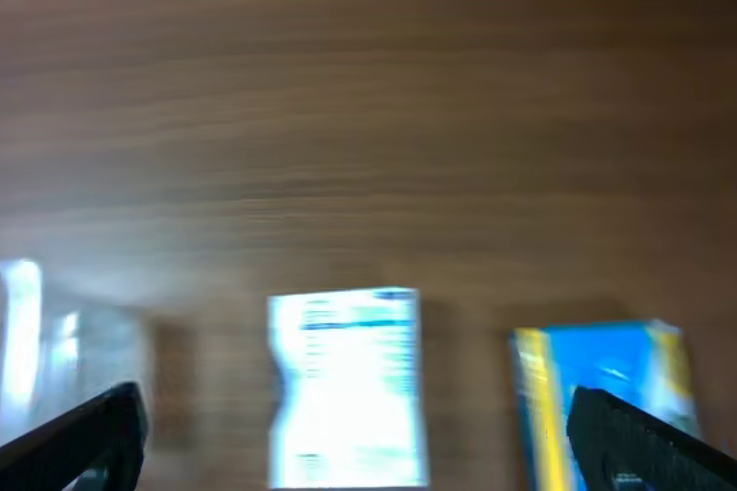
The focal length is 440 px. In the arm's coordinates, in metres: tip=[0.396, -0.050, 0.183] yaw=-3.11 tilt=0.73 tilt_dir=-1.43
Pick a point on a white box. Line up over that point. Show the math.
White box: pixel (347, 389)
Spot straight below the gripper: (395, 390)
Offset right in the picture: about -0.026 m
Offset up in the picture: about 0.001 m
Picture right, in the arm's axes = (cos(yaw), sin(yaw)) = (cos(-3.11), sin(-3.11)) = (-1.000, -0.032)
Picture up, in the arm's axes = (-sin(yaw), cos(yaw)) = (0.032, -1.000)
Move = offset right * picture right + offset up * picture up = -0.026 * (-1.000, -0.032) + 0.001 * (0.032, -1.000) = (0.026, 0.000) m
Goal = tip + move = (0.396, -0.050) + (0.026, 0.000) = (0.422, -0.050) m
Length of the move = sqrt(0.026^2 + 0.000^2) = 0.026 m
Lined up before moving (within 0.02 m)? 0.026 >= 0.02, so no
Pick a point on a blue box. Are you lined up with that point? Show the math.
Blue box: pixel (602, 358)
Spot straight below the gripper: (395, 390)
Offset right in the picture: about 0.119 m
Offset up in the picture: about 0.018 m
Picture right, in the arm's axes = (cos(yaw), sin(yaw)) = (cos(-3.11), sin(-3.11)) = (-1.000, -0.032)
Picture up, in the arm's axes = (-sin(yaw), cos(yaw)) = (0.032, -1.000)
Move = offset right * picture right + offset up * picture up = 0.119 * (-1.000, -0.032) + 0.018 * (0.032, -1.000) = (-0.118, -0.022) m
Goal = tip + move = (0.396, -0.050) + (-0.118, -0.022) = (0.278, -0.072) m
Length of the move = sqrt((-0.118)^2 + (-0.022)^2) = 0.120 m
Lined up (within 0.02 m)? 0.120 >= 0.02, so no
